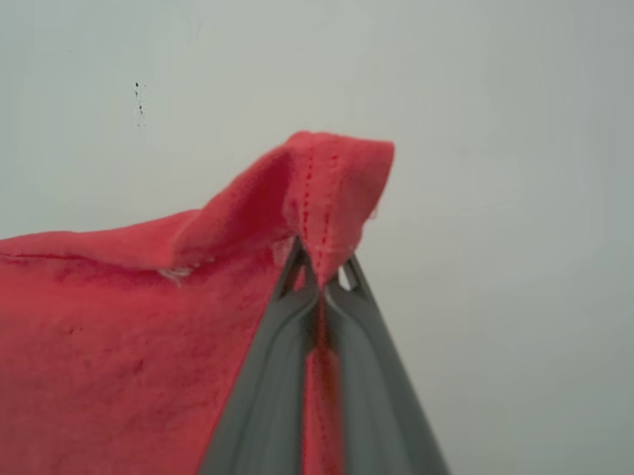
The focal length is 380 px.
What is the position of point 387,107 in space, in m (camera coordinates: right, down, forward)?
(0.071, -0.131, 0.371)

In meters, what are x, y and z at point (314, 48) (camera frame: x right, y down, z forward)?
(-0.002, -0.196, 0.377)

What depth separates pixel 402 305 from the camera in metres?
0.402

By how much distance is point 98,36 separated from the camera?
43.7cm

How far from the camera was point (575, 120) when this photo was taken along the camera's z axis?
331 mm

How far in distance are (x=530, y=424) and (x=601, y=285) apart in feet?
0.538

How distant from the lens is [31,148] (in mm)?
491

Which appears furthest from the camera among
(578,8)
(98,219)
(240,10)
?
(98,219)

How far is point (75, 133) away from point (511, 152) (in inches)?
20.07

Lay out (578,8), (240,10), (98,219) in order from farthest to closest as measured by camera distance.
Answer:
(98,219), (240,10), (578,8)

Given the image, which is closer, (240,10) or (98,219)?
(240,10)

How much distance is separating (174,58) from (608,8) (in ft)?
1.422

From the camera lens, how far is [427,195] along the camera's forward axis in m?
0.377

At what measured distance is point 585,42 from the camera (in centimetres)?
31.8

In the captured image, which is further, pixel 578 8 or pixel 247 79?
pixel 247 79

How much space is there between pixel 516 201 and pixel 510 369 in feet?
0.566

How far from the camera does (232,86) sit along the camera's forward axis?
1.336 ft

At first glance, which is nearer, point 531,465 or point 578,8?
point 578,8

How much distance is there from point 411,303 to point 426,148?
16.1cm

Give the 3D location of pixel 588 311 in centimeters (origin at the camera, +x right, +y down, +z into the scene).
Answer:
(25.9, 7.1, 35.6)

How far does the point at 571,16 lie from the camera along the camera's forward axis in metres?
0.318

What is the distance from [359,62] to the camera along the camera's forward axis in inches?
14.54

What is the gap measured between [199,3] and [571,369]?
54.5 centimetres
